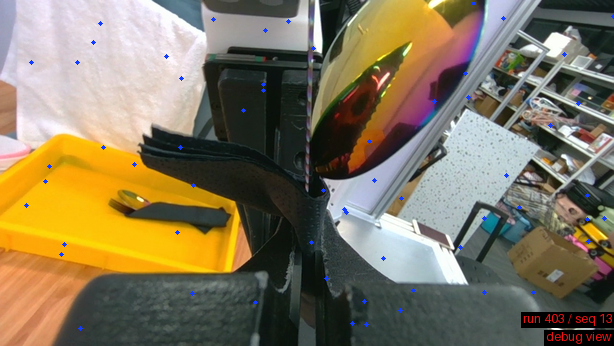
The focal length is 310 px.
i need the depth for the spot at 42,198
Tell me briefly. It's 0.5 m away.
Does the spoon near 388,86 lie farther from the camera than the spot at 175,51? No.
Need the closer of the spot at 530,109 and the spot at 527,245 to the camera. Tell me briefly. The spot at 527,245 is in front.
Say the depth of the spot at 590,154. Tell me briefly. The depth is 3.5 m.
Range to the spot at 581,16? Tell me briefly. 3.8 m or so.
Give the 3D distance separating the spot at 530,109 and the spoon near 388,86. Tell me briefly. Somewhere around 5.1 m.
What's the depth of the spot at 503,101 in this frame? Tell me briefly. Around 3.8 m.
